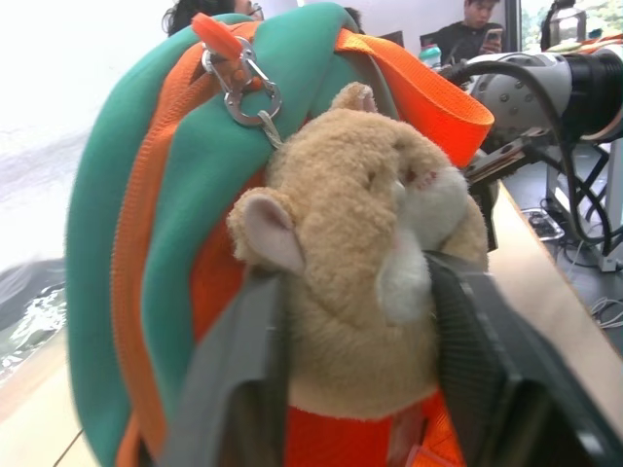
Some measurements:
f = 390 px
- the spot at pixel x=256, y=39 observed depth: 5 inches.
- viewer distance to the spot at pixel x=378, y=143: 4 inches.
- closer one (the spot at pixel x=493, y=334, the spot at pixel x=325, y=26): The spot at pixel x=493, y=334.
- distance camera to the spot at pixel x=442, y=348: 3 inches.
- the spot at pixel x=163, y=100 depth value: 4 inches.
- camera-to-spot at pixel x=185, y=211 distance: 4 inches.
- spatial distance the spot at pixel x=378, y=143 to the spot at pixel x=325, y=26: 2 inches.
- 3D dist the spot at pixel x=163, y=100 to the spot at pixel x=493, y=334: 4 inches.
